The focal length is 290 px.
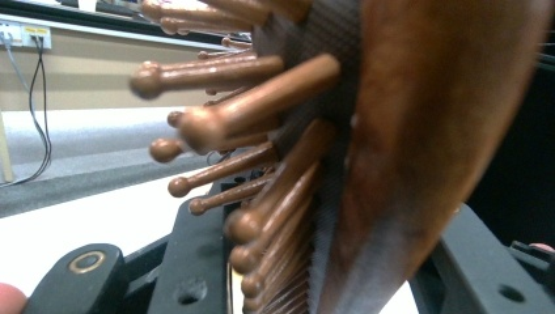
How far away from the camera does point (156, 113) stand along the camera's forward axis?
5.426 feet

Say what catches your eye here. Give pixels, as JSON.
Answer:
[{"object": "brush", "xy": [419, 131]}]

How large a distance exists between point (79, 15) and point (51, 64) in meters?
0.472

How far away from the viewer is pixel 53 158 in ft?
4.567

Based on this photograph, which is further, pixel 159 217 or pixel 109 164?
pixel 109 164

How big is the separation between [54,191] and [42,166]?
16.6cm

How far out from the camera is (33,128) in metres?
1.234

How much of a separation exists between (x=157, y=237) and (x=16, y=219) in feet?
0.561

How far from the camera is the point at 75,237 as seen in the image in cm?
33.0

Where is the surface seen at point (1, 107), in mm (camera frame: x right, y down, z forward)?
(-1090, -196, 1118)

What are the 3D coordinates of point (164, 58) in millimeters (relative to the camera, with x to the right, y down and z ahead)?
(-576, -504, 1438)

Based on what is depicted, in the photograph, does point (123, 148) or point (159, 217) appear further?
point (123, 148)

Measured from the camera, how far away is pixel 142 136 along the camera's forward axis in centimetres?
167.1

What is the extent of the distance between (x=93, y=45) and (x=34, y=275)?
124.7cm

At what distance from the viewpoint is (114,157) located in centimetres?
158.4

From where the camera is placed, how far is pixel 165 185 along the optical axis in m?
0.468

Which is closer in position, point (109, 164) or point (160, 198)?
point (160, 198)

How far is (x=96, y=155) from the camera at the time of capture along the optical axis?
153.8 cm
